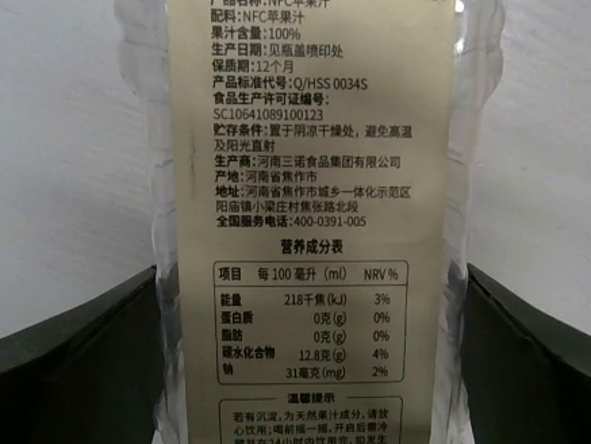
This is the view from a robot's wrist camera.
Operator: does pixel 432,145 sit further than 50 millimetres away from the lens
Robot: Yes.
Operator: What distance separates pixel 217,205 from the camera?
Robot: 101 millimetres.
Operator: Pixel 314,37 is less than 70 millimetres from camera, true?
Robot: No.
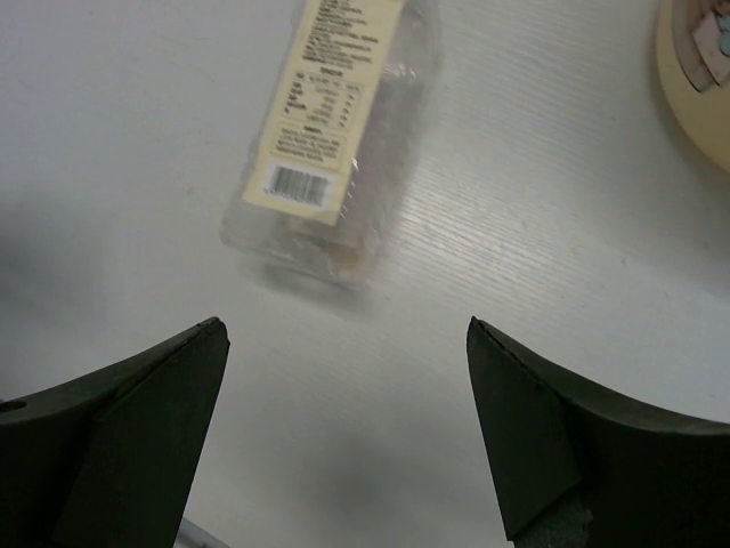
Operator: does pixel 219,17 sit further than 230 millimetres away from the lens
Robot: Yes.
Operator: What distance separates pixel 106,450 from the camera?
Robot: 82 millimetres.
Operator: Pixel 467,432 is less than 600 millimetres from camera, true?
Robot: Yes.
